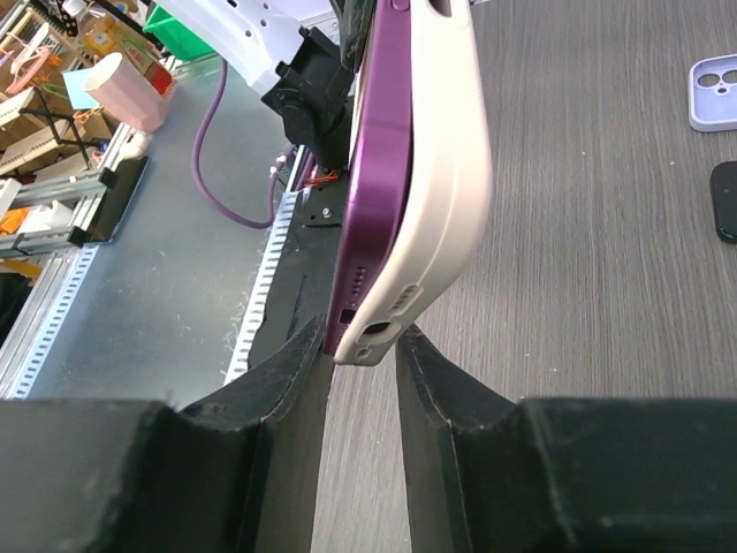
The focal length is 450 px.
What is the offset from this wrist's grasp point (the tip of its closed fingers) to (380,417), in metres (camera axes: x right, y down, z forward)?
(0.012, 0.104, 0.239)

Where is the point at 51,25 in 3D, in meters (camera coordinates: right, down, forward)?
(-1.913, -1.499, 2.680)

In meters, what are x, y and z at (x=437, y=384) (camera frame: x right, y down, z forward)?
(0.013, 0.022, 0.090)

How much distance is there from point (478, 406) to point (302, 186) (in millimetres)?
513

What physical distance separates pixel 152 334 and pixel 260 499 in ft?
1.818

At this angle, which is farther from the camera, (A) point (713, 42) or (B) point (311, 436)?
(A) point (713, 42)

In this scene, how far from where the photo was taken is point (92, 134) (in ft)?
8.371

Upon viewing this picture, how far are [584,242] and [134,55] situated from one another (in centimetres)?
77.8

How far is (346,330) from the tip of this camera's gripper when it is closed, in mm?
57

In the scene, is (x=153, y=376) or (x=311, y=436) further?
(x=153, y=376)

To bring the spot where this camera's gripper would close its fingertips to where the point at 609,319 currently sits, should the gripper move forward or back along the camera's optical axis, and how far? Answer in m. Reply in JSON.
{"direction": "forward", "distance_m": 0.198}

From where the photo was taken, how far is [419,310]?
0.259 feet

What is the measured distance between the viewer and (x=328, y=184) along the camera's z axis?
0.534 metres

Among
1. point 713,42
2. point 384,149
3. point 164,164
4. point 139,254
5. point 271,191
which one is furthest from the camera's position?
point 164,164

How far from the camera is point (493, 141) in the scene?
473mm

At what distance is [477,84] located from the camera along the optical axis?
68 millimetres

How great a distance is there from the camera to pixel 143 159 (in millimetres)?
740

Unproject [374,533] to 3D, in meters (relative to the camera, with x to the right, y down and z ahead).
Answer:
(0.004, 0.200, 0.348)

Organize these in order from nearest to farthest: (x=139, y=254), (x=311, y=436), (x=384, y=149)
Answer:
1. (x=384, y=149)
2. (x=311, y=436)
3. (x=139, y=254)

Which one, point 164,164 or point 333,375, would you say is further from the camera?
point 164,164

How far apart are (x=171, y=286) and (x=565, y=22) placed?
1.867ft

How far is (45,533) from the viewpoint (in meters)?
0.029

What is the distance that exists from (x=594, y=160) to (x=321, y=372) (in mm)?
388

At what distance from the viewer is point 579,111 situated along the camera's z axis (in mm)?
445

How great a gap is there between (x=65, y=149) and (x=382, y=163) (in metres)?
3.028

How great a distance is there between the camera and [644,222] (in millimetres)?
370

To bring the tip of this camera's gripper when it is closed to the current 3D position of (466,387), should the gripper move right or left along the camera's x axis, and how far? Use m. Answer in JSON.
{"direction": "right", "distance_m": 0.022}
